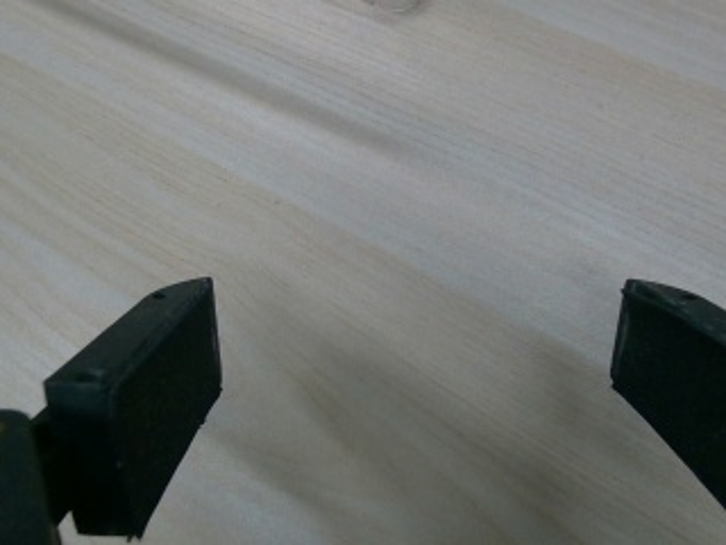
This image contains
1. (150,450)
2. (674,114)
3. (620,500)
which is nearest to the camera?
(150,450)

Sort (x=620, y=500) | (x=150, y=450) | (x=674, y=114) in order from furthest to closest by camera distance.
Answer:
(x=674, y=114) > (x=620, y=500) > (x=150, y=450)

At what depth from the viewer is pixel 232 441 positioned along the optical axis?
0.402ft

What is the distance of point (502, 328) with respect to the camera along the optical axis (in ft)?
0.40

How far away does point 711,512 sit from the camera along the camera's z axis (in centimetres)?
10.5

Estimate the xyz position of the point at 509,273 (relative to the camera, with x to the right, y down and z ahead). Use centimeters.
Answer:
(3.7, 0.0, 12.4)

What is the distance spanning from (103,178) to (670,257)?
157 millimetres

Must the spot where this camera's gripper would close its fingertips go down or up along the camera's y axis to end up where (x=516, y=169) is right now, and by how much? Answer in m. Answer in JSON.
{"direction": "up", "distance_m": 0.034}

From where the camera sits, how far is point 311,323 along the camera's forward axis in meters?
0.13

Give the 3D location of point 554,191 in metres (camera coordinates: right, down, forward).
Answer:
(0.050, -0.021, 0.127)

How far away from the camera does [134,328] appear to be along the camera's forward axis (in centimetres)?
7.5

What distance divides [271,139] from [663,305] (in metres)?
0.11

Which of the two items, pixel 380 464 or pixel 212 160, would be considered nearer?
pixel 380 464

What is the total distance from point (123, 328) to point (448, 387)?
74 millimetres

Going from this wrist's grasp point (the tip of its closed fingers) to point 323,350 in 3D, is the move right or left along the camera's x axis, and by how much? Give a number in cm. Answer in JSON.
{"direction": "left", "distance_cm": 2.1}

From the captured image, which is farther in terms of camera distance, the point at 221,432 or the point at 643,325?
the point at 221,432

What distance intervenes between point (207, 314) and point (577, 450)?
0.285 feet

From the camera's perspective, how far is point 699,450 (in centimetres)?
7.3

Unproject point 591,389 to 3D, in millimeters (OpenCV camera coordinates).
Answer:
(54, 27, 114)

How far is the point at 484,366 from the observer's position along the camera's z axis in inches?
4.68

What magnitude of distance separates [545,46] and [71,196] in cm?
14.4

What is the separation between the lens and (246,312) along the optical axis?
0.13 m

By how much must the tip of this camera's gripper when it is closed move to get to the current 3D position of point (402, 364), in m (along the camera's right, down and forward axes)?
(-0.001, 0.016, 0.009)

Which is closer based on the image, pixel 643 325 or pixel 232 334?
pixel 643 325

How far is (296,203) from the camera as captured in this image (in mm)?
136

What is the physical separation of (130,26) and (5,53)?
0.142ft

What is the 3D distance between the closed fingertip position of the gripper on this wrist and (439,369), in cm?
2.0
